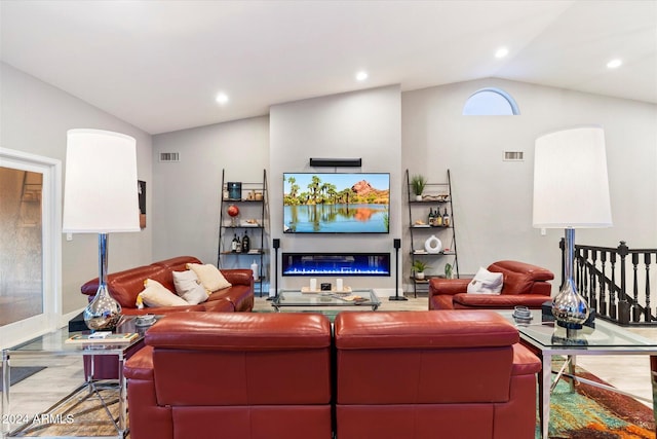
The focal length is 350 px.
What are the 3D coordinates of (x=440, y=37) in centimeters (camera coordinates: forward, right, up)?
(452, 146, 235)

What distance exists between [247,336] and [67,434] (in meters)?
1.53

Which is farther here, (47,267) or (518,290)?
(47,267)

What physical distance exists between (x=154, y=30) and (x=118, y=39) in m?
0.36

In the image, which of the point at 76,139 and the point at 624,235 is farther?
the point at 624,235

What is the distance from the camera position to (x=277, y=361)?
1.51m

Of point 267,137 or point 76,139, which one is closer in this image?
point 76,139

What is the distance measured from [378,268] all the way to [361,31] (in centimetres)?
361

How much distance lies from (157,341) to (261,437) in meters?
0.62

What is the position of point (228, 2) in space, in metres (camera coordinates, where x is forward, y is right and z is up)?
(3.06, -0.88, 1.90)

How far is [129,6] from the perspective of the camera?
2.85 metres

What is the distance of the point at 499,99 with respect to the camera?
6539mm

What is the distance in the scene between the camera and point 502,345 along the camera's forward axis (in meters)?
1.50

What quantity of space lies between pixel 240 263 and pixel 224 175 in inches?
63.4

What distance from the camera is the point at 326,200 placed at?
5.81 metres

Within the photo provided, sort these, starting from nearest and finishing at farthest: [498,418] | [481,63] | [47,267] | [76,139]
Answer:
[498,418] < [76,139] < [47,267] < [481,63]

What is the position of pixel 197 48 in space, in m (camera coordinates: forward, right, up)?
(3.73, -1.40, 1.82)

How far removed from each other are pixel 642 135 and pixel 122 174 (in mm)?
8226

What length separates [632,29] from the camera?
4430 millimetres

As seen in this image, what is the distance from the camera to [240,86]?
491 cm

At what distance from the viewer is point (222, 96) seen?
16.8 feet

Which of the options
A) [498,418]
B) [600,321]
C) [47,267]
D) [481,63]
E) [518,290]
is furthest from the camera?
[481,63]

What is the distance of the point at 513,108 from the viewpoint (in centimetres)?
644
